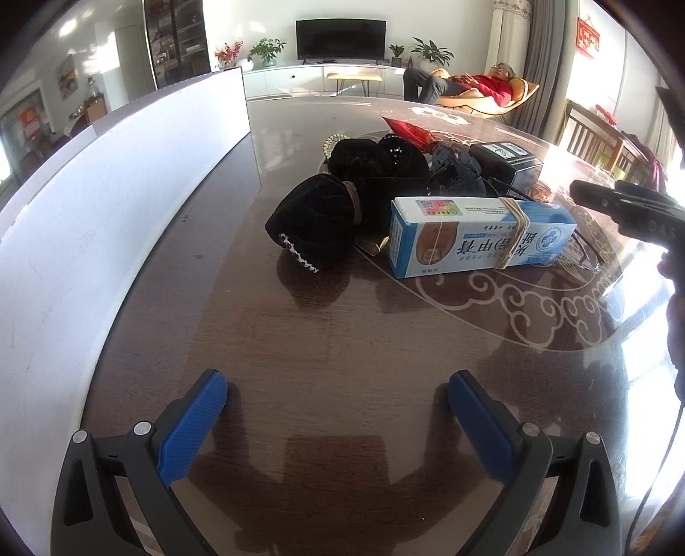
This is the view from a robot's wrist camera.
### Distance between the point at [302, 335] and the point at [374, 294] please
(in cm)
4.6cm

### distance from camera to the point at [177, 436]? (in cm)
6.4cm

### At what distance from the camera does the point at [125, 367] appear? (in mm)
115mm

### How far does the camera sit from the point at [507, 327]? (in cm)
13.0cm

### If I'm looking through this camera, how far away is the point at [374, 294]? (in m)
0.144m

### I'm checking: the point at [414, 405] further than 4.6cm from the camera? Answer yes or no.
Yes

